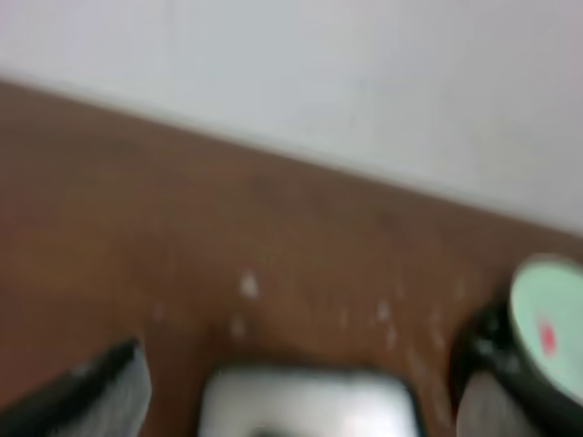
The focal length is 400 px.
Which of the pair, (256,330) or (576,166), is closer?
(256,330)

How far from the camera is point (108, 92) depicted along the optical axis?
0.582 m

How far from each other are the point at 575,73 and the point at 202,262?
0.555 metres

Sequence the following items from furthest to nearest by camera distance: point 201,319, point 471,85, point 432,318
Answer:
1. point 471,85
2. point 432,318
3. point 201,319

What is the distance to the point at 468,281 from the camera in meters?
0.527

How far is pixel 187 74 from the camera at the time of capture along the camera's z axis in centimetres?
55.2

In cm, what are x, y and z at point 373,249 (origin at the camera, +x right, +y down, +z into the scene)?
(11.0, 4.1, 52.6)

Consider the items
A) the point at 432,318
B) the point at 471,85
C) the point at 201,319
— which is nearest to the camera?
the point at 201,319

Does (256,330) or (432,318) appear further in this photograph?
(432,318)

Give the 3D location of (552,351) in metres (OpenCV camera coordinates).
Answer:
(0.309, 0.158, 0.455)

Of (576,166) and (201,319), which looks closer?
(201,319)

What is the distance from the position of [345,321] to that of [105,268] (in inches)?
10.19

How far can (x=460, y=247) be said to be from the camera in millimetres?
577

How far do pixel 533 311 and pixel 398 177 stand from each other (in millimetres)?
277

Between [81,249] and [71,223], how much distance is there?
1.58 inches

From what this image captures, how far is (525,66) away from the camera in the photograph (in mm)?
522

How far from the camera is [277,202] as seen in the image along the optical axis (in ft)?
1.803

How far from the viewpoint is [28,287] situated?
1.228 ft

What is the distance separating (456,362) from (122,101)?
56.8 cm

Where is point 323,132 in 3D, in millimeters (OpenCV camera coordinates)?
(49, -130, 599)

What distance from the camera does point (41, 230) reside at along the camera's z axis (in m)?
0.424

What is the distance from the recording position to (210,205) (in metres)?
0.511

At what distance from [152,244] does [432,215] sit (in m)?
0.418
